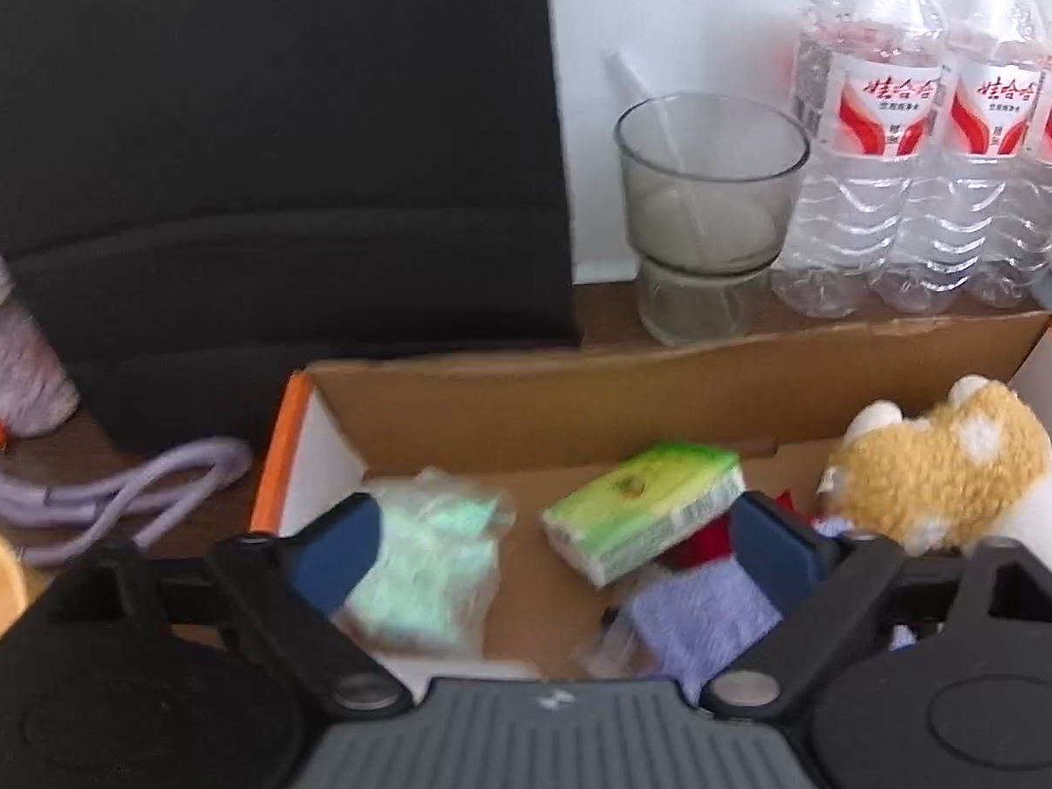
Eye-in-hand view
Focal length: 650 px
The green tissue pack at <667, 492> lies at roughly 23 cm from the camera.
Along the camera's viewing axis, the cardboard box at <531, 426> is 26 cm out.
In real life, the green tissue pack at <667, 492> is about 7 cm long.
